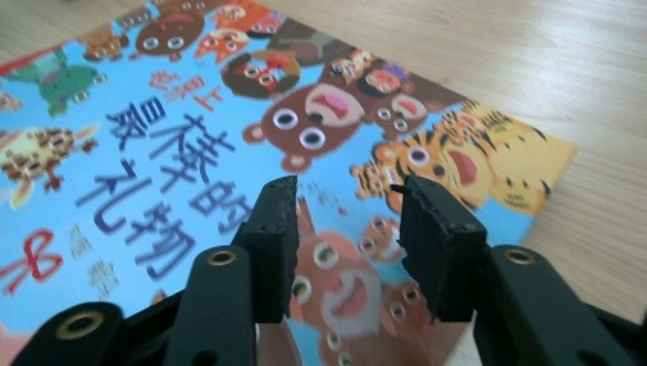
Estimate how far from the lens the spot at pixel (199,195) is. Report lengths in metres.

The spot at pixel (199,195) sits about 0.136 metres away.

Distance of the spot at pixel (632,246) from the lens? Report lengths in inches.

The camera is 5.2 inches from the spot at pixel (632,246).

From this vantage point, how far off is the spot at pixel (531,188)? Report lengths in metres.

0.128 metres, roughly.

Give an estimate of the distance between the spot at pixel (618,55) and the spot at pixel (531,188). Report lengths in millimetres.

Close to 142 millimetres.

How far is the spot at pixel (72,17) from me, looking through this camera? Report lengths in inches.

I'd estimate 10.6 inches.

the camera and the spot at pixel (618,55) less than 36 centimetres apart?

Yes

